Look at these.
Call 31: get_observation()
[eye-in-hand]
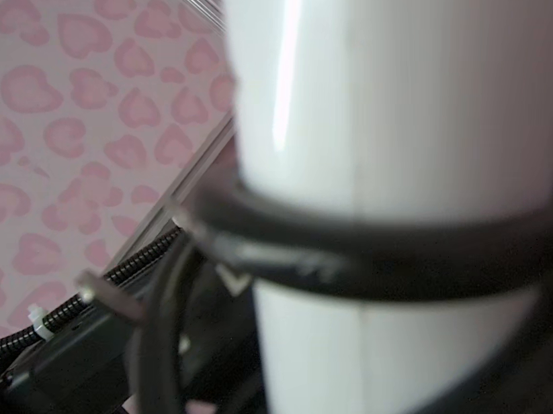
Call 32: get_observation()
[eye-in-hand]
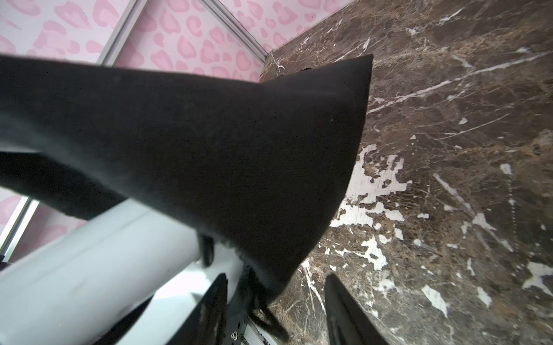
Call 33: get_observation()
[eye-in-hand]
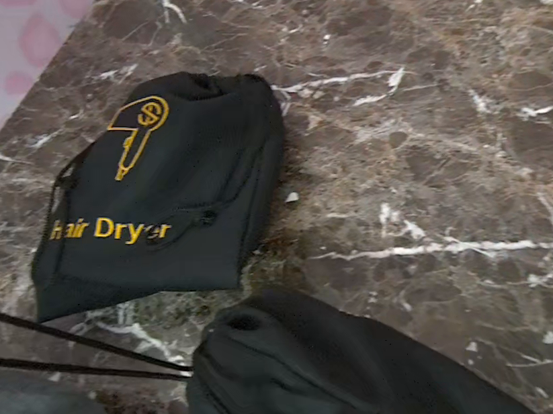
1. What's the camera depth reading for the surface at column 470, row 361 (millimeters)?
287 mm
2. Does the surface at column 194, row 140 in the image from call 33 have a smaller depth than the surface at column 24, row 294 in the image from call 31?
yes
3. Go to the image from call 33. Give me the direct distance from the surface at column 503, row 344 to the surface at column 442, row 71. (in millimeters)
235 mm
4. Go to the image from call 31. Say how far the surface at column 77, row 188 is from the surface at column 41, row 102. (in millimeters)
129 mm
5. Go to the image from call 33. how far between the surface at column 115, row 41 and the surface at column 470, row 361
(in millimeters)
520 mm
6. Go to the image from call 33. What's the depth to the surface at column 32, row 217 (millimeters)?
521 mm
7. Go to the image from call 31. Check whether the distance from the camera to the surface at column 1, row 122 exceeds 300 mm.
yes
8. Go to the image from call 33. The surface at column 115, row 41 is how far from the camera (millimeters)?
599 mm
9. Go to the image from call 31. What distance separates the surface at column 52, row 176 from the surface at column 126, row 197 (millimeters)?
97 mm
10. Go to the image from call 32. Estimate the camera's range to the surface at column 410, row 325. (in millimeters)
211 mm
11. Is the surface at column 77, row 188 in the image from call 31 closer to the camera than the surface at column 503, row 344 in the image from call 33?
no
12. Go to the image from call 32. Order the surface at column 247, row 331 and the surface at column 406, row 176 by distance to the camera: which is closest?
the surface at column 406, row 176
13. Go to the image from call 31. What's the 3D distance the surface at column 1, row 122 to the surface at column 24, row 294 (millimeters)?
230 mm
